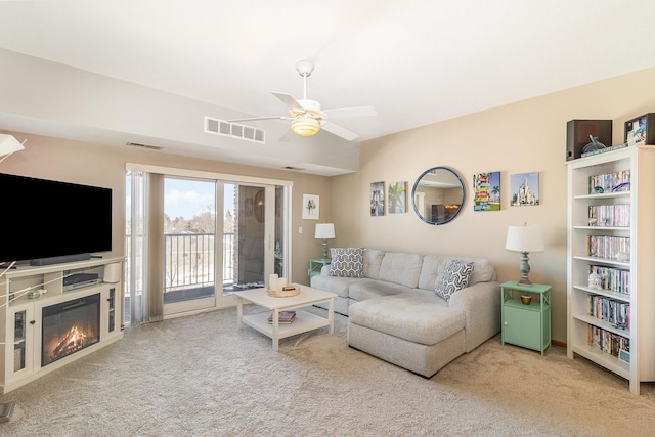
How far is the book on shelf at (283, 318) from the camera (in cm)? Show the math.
Opposite edges: (268, 317), (295, 317)
Real size ~ 30.2 cm
Size in pixels = 295 - 268 = 27 px
Focal length ~ 310 px
Depth = focal length * real size / size in pixels = 310 * 30.2 / 27 = 346.7 cm
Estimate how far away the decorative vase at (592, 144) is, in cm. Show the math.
Opposite edges: (583, 147), (605, 147)
Real size ~ 20.8 cm
Size in pixels = 605 - 583 = 22 px
Depth = focal length * real size / size in pixels = 310 * 20.8 / 22 = 293.1 cm
